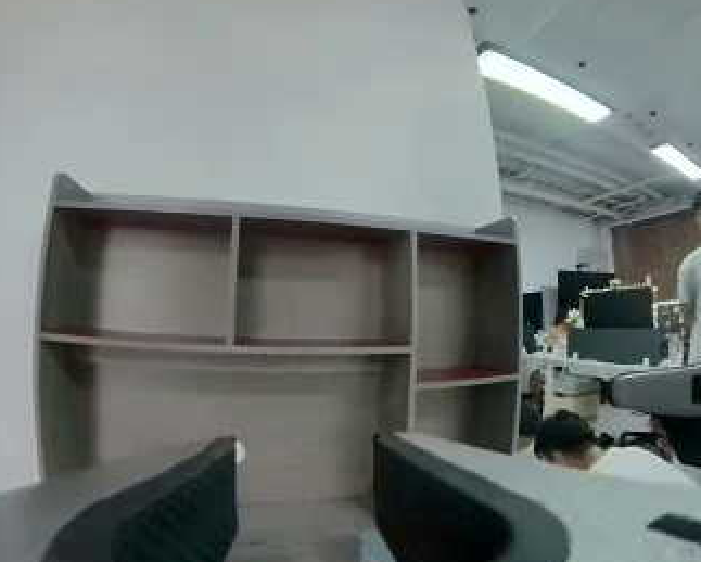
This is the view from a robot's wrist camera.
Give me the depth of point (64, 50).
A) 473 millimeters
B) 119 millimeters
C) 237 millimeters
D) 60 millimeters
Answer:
A
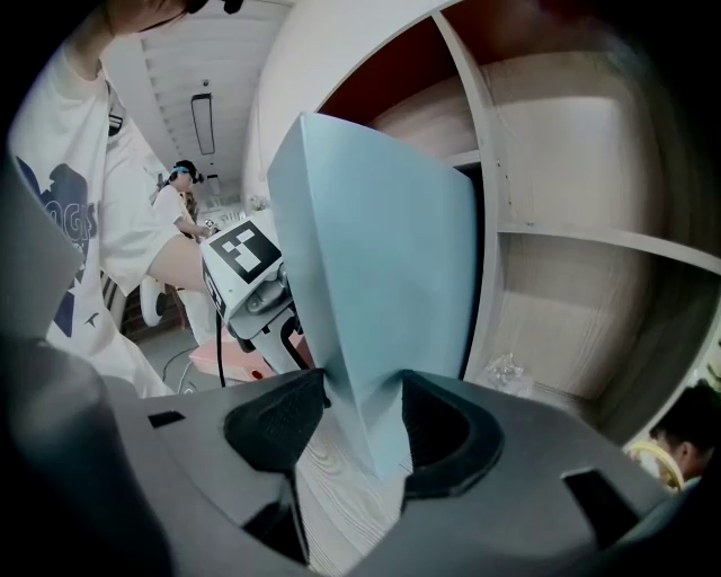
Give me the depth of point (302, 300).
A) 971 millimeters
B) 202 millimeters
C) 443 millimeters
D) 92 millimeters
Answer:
D
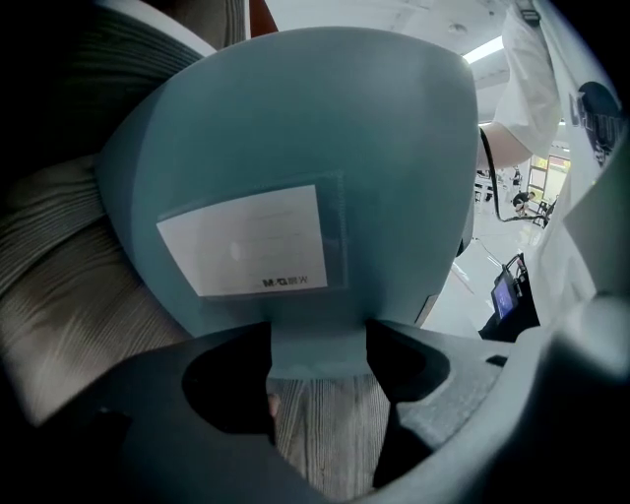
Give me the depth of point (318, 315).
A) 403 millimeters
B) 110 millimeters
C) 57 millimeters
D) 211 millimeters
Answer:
B
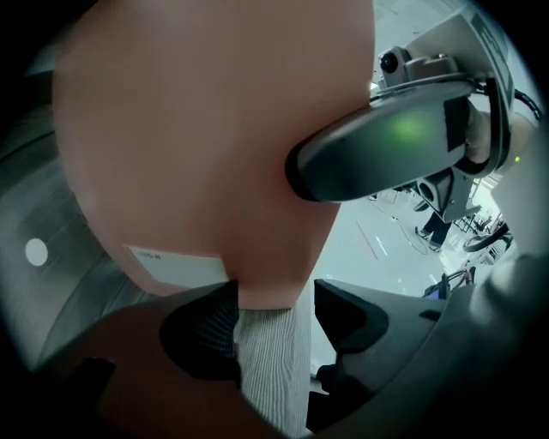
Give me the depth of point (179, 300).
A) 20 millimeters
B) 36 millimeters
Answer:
B
